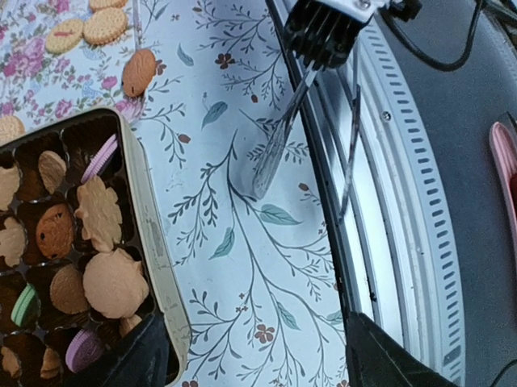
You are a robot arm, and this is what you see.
How big is the gap between the gripper tips and the floral cloth at (254,266)? Answer in cm. Number only.
Answer:
10.9
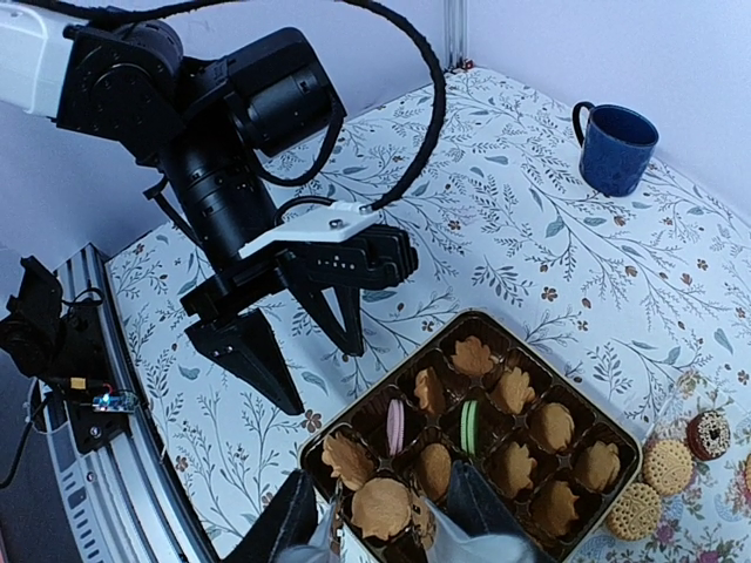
How big is the gap between the gripper tips and the ridged yellow-brown cookie at (631,521)? Answer in cm. Number only.
Answer:
26.3
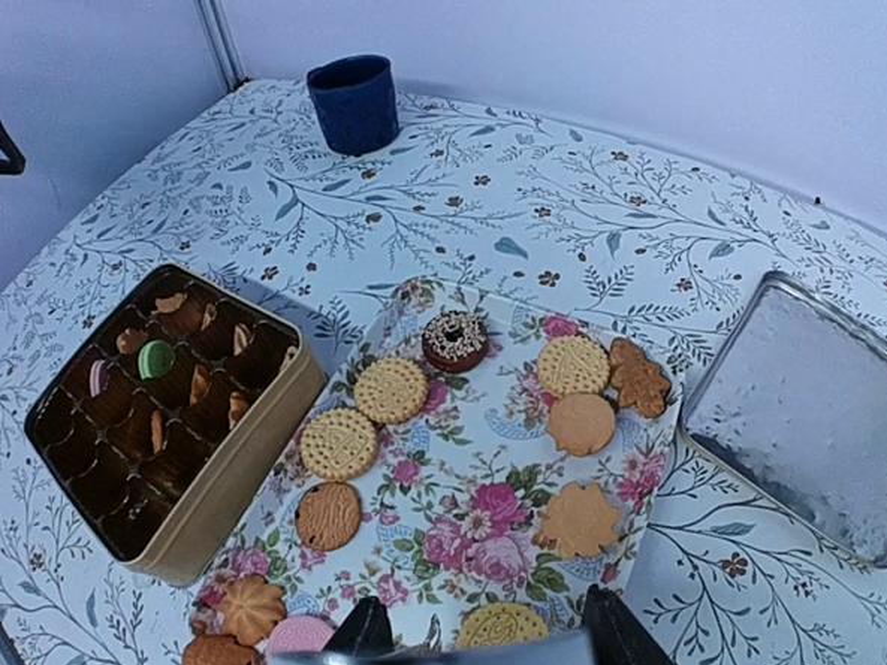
How big is the gap between the gripper tips and the orange cookie at (584,417)? Answer in cm. Number only.
Answer:
21.1
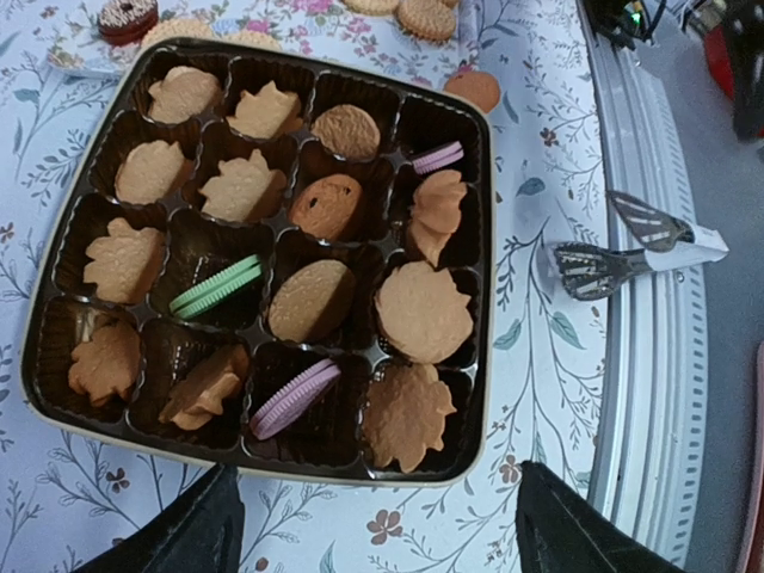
How big is the gap between the gripper tips and the floral cloth at (80,494)? Answer in cm. Number only.
Answer:
16.1
